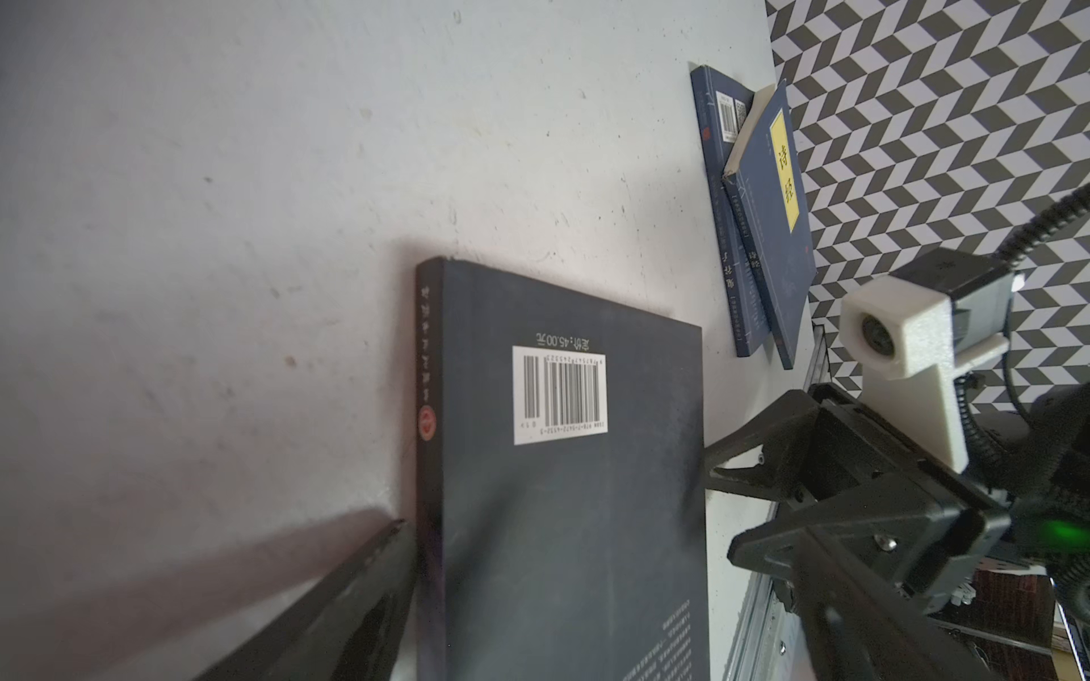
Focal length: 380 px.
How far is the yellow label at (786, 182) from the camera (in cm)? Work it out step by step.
Physical size ≈ 9.8 cm
Edge pixels: (776, 117), (794, 227)
Size in the image = √((794 - 776)² + (227 - 117)²) = 111 px
Distance = focal length × physical size / size in the image = 380 × 9.8 / 111 = 33.5 cm
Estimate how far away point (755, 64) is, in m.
0.441
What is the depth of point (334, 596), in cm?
6.7
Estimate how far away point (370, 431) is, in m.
0.095
